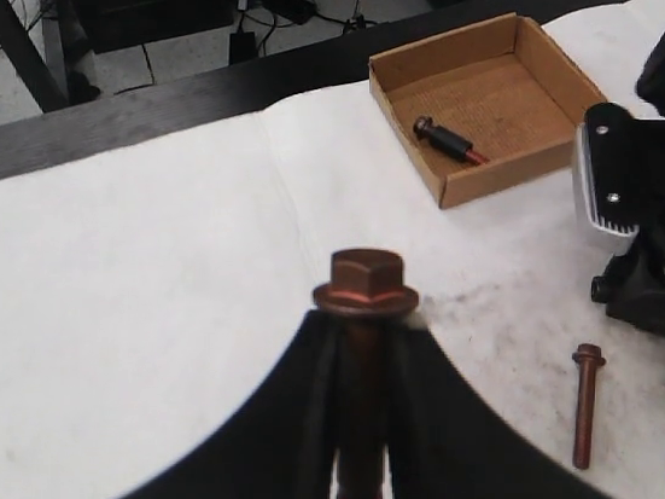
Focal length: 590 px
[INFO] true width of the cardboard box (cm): 17.1
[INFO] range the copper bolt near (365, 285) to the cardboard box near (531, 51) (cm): 50.5
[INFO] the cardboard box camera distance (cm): 56.2
